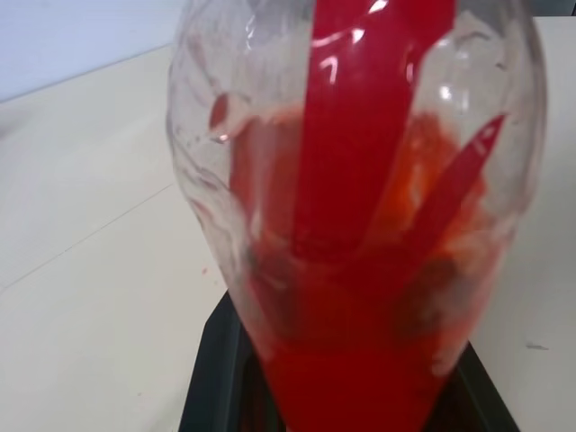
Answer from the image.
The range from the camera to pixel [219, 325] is 6.9 cm.
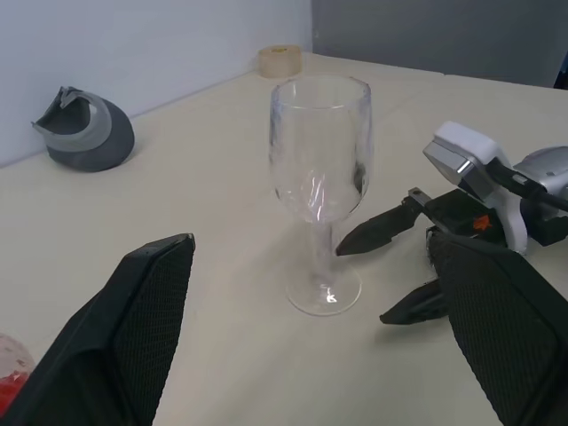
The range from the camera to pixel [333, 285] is 30.5 cm.
